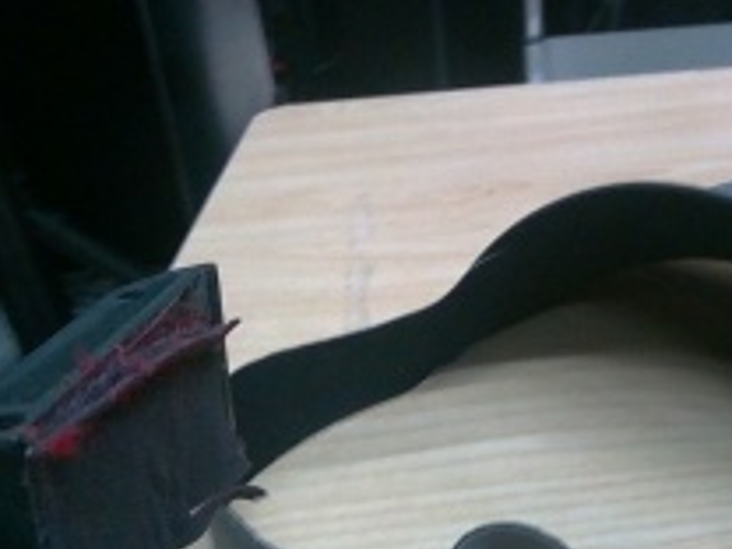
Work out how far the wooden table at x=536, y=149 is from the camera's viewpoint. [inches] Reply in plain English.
The wooden table at x=536, y=149 sits about 16.6in away.
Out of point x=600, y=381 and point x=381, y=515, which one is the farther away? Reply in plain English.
It would be point x=600, y=381.
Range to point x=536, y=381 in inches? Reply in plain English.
It's 9.2in away.
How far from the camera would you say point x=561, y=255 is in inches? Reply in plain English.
8.8in from the camera.
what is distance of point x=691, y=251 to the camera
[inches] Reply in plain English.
Roughly 8.0in from the viewpoint.
